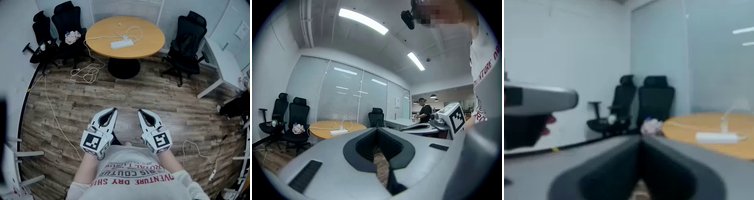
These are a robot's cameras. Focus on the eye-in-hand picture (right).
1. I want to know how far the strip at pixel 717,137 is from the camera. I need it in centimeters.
71.3cm.
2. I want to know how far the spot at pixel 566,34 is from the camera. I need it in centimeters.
194.6cm.
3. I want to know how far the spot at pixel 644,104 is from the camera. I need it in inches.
77.1in.
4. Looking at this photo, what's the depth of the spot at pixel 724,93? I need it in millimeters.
1375mm.
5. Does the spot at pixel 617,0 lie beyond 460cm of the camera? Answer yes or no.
No.
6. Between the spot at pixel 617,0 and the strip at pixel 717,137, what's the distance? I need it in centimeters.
273.2cm.
